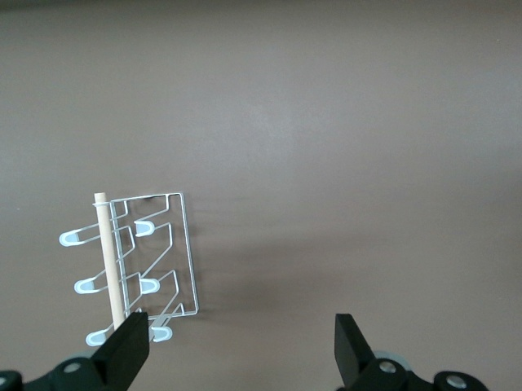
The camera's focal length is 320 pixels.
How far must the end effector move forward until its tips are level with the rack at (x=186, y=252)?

roughly 41 centimetres

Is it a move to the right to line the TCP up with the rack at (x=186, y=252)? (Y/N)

N

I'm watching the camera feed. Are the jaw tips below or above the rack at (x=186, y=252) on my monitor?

below

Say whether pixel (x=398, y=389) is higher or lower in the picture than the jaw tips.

lower

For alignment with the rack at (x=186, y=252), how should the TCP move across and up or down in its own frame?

13 centimetres to the left / 7 centimetres down

